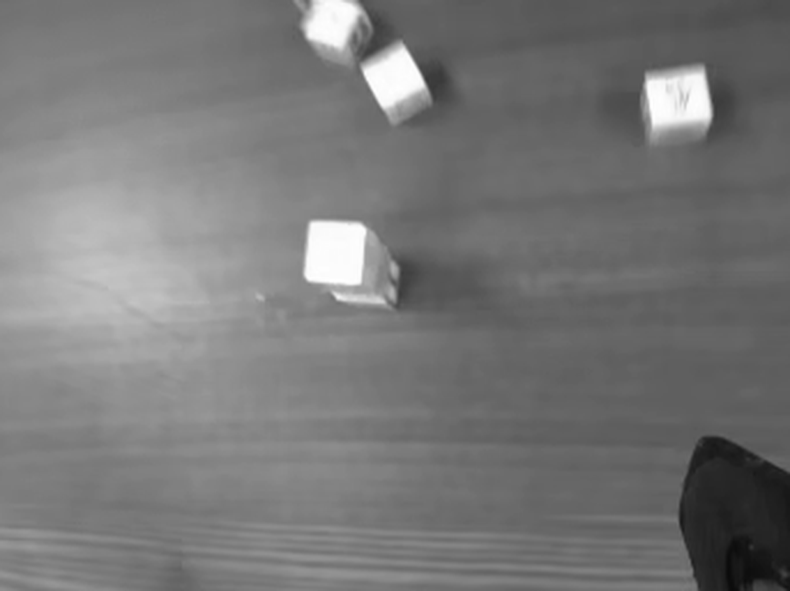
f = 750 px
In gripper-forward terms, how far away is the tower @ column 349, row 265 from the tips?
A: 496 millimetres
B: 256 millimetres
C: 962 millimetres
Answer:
B: 256 millimetres
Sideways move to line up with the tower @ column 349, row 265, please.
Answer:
12 millimetres right
